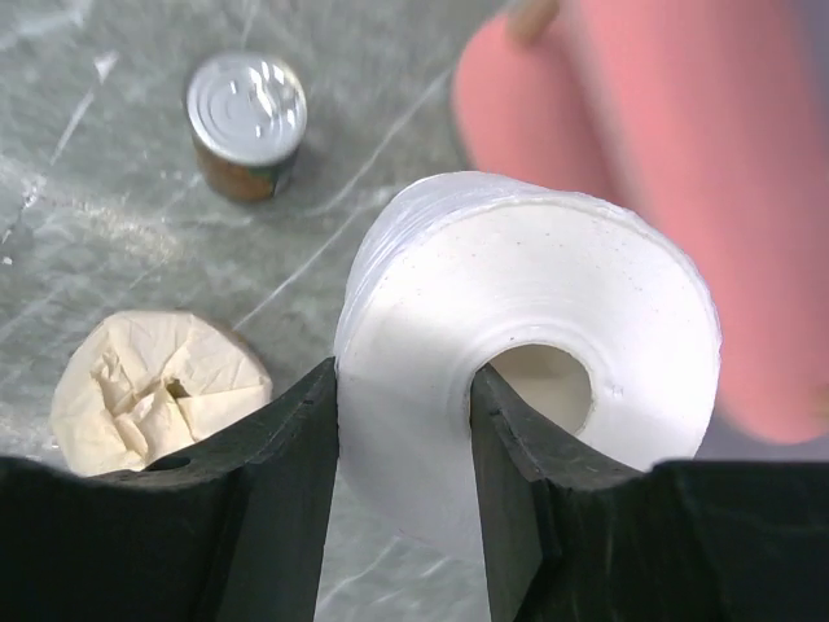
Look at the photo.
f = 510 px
The span of the tin can from edge to edge is 68 mm.
